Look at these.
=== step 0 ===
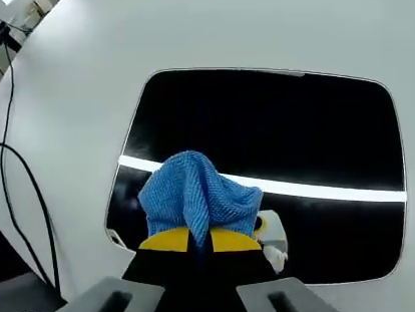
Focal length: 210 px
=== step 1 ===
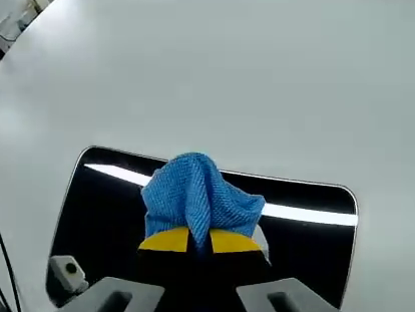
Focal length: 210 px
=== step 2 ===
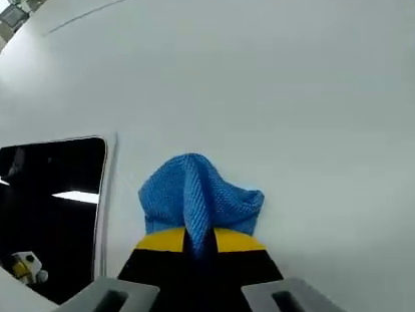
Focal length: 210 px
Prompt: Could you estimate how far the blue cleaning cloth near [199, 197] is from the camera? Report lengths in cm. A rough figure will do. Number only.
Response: 11

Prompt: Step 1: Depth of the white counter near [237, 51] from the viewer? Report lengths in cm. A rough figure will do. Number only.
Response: 20

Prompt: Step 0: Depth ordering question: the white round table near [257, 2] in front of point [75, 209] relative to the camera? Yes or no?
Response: no

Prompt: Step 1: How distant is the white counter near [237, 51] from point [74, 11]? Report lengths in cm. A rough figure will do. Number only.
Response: 43

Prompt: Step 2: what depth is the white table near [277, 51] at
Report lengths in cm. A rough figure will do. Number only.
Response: 18

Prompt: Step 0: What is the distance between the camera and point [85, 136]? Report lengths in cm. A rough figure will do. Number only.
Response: 19

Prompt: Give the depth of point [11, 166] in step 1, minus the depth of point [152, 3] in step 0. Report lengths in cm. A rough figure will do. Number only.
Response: -8

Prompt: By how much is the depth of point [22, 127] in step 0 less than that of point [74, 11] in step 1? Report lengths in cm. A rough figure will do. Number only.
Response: 10

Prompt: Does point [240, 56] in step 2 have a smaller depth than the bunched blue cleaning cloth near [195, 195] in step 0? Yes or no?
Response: no

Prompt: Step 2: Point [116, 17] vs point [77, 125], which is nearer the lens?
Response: point [77, 125]

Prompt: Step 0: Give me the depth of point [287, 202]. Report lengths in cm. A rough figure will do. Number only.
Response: 13

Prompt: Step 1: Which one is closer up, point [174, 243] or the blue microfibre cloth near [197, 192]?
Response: point [174, 243]

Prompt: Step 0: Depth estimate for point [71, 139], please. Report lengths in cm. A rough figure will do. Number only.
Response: 20

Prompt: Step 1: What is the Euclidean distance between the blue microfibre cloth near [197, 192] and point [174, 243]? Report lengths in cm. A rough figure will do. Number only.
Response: 3

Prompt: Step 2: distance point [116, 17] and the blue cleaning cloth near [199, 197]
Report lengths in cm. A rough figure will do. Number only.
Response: 33

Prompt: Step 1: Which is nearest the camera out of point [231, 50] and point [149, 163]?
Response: point [149, 163]

